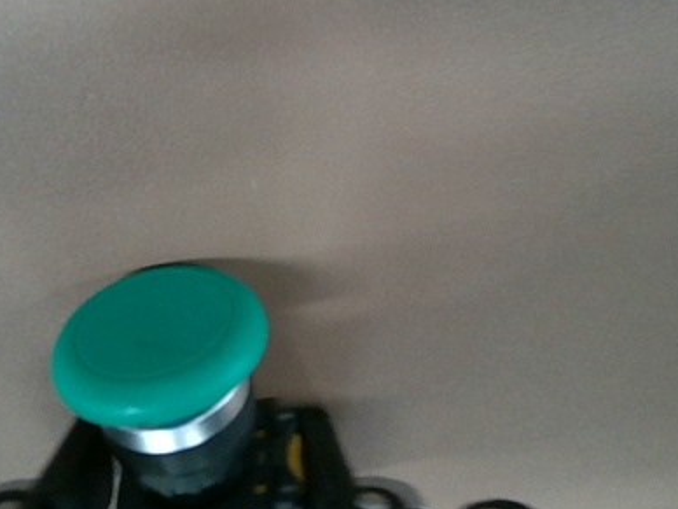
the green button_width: 38 millimeters
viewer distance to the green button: 120 millimeters
